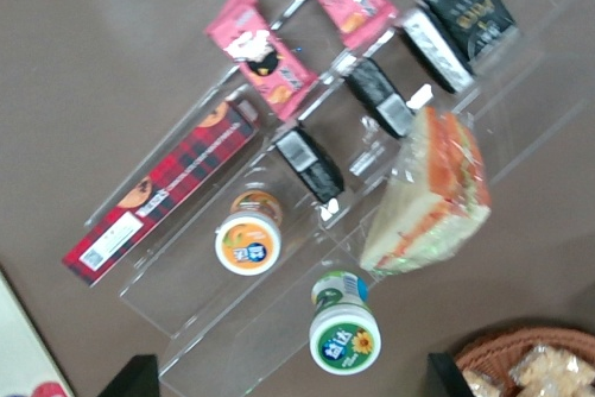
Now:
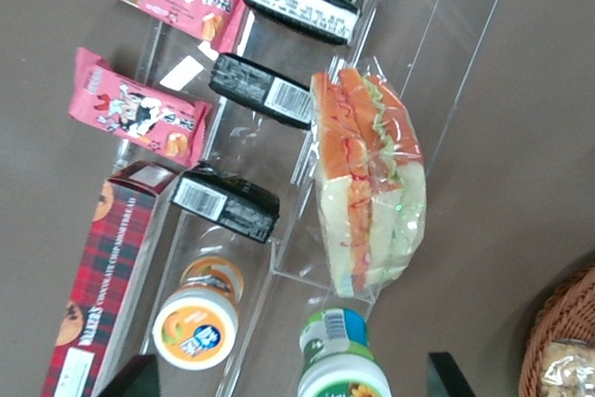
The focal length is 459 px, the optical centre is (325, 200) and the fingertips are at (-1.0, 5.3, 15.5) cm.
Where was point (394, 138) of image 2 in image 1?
[475, 183]
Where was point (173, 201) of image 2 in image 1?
[276, 144]
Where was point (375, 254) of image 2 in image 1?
[412, 249]
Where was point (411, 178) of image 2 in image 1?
[478, 215]
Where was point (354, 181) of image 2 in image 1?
[442, 199]
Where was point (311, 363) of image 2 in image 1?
[332, 303]
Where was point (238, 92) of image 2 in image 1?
[363, 89]
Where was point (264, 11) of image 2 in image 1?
[408, 41]
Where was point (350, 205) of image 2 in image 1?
[431, 213]
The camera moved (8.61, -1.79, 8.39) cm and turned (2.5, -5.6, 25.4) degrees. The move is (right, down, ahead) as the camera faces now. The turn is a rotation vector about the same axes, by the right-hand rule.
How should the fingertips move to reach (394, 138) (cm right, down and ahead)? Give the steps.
Same point in image 1: (475, 183)
Lens distortion: small
With the camera's turn undone = (475, 183) rotated by (-2.5, 5.6, -25.4) degrees = (506, 127)
Shift in x = 506 - 394 = 112 px
Pixels from centre = 506 - 325 = 181 px
Depth = (focal length * move right - pixels from centre * move ahead) / shift = (459 * 8.61 - 181 * 8.39) / 112 = (3951.99 - 1518.59) / 112 = 2433.4 / 112 = 21.7 cm
Right of the camera = (x - centre x) * depth / focal length = (394 - 325) * 21.7 / 459 = 3.3 cm
Down from the camera = (y - centre y) * depth / focal length = (138 - 200) * 21.7 / 459 = -2.9 cm
Offset = (right, down, depth) - fingertips = (3.3, -2.9, 21.7) - (-1.0, 5.3, 15.5) = (4.3, -8.2, 6.2) cm
Would closing now pinch that exact spot? no
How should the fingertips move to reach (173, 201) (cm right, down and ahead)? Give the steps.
Same point in image 1: (276, 144)
Lens distortion: small
With the camera's turn undone = (276, 144) rotated by (-2.5, 5.6, -25.4) degrees = (305, 180)
Shift in x = 305 - 173 = 132 px
Pixels from centre = 305 - 325 = -20 px
Depth = (focal length * move right - pixels from centre * move ahead) / shift = (459 * 8.61 - (-20) * 8.39) / 132 = (3951.99 - (-167.8)) / 132 = 4119.79 / 132 = 31.2 cm
Right of the camera = (x - centre x) * depth / focal length = (173 - 325) * 31.2 / 459 = -10.3 cm
Down from the camera = (y - centre y) * depth / focal length = (201 - 200) * 31.2 / 459 = 0.1 cm
Offset = (right, down, depth) - fingertips = (-10.3, 0.1, 31.2) - (-1.0, 5.3, 15.5) = (-9.3, -5.2, 15.7) cm
Would closing now pinch that exact spot? no
